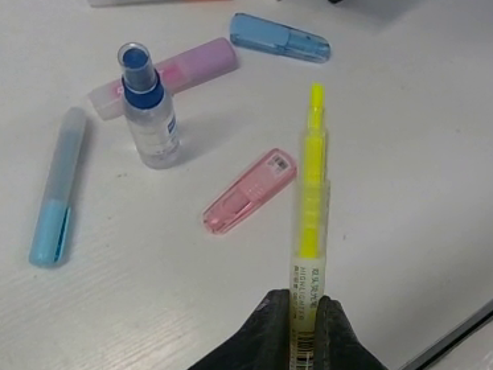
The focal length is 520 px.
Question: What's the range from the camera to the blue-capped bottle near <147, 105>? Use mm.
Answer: 311 millimetres

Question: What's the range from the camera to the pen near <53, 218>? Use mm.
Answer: 358 millimetres

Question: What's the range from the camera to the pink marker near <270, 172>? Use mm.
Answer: 408 millimetres

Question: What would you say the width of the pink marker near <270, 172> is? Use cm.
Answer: 2.7 centimetres

